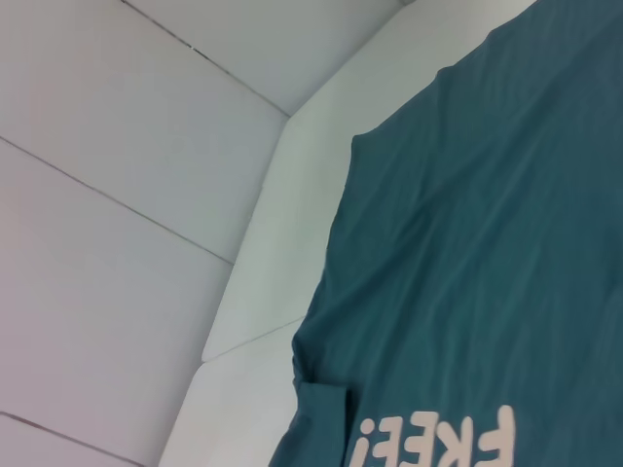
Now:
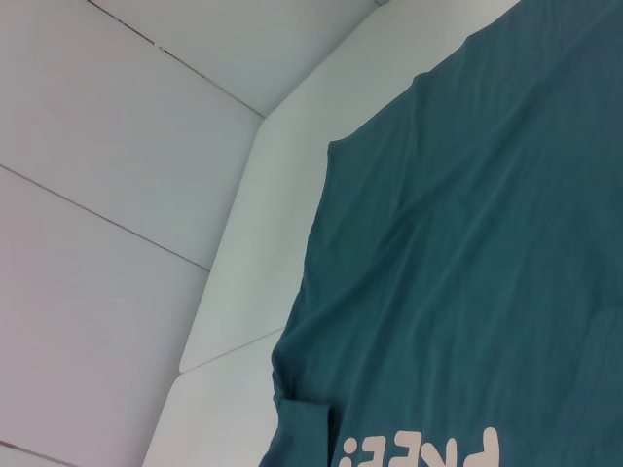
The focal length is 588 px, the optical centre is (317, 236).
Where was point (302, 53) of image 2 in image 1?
[327, 52]
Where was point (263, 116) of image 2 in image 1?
[288, 115]
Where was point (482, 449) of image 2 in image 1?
[497, 427]
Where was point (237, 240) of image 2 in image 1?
[260, 234]
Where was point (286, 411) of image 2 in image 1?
[305, 393]
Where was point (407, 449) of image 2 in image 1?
[423, 428]
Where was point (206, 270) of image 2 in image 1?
[230, 264]
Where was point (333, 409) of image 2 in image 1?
[351, 391]
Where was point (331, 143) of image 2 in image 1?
[355, 137]
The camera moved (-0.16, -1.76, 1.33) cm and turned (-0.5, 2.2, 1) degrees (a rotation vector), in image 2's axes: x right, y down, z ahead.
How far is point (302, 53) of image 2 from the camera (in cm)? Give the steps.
In image 1: (327, 52)
Lens distortion: small
Without the rotation = (327, 52) rotated by (0.5, -2.2, -1) degrees = (301, 46)
Parallax in y = 46 - 53 = -7 px, too small to triangulate
Depth by eye ≈ 112.9 cm
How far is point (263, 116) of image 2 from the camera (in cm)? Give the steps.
In image 1: (288, 115)
Lens distortion: small
Without the rotation = (288, 115) rotated by (0.5, -2.2, -1) degrees = (263, 110)
Parallax in y = 110 - 116 = -6 px, too small to triangulate
Depth by eye ≈ 128.1 cm
